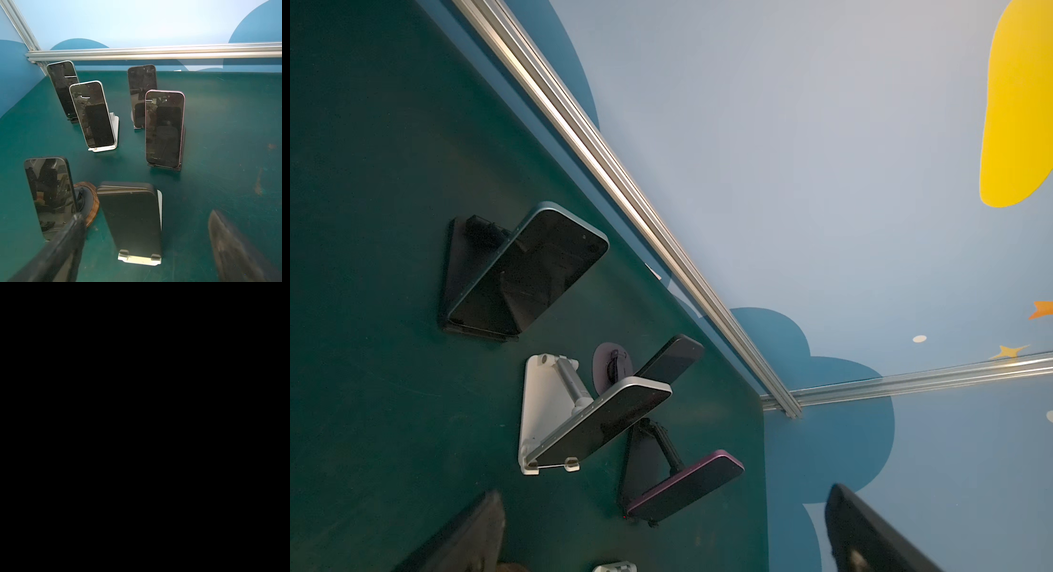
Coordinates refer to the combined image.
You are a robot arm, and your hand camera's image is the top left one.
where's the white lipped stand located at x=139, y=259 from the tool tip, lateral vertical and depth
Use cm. 0.5 centimetres to the left, 20.1 centimetres down and 7.7 centimetres forward
